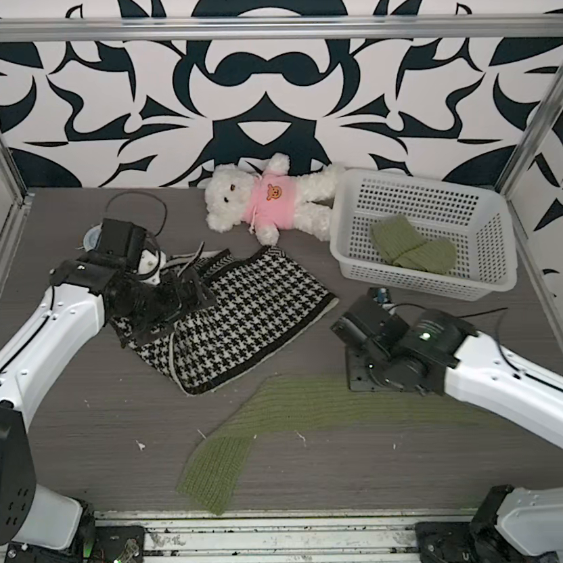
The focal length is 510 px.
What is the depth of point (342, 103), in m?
1.090
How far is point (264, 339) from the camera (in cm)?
95.4
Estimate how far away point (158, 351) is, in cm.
92.3
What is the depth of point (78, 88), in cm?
105.5
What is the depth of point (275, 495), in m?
0.811
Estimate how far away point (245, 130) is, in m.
1.143
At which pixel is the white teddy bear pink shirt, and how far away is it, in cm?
(272, 200), 109.4 cm
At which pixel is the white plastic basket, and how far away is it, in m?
(363, 201), 1.158 m
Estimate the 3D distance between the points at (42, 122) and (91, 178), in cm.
17.6
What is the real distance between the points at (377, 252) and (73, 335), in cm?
72.2
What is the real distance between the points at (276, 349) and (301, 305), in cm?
10.5
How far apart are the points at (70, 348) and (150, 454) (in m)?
0.389
